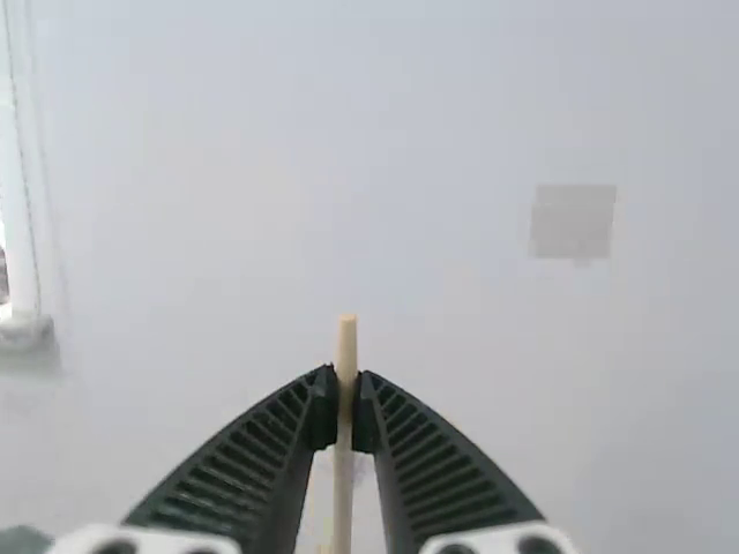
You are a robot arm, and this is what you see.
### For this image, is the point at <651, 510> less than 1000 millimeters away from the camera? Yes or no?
Yes

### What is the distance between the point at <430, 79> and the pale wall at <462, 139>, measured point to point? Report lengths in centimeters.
5.6

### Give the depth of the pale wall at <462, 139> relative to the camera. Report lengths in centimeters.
42.5

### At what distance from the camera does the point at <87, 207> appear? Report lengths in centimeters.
58.1

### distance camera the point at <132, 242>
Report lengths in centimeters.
56.6

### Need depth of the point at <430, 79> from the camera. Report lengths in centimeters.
42.6

